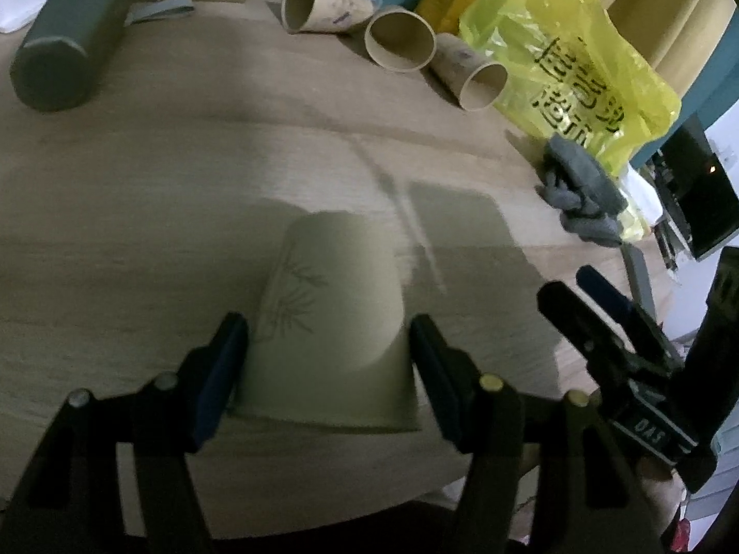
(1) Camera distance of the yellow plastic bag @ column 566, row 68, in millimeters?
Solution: 281 millimeters.
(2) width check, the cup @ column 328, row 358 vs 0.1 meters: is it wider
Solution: Nope.
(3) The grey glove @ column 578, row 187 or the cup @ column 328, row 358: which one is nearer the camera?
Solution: The cup.
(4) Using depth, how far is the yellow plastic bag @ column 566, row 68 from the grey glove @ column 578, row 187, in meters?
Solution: 0.173 meters.
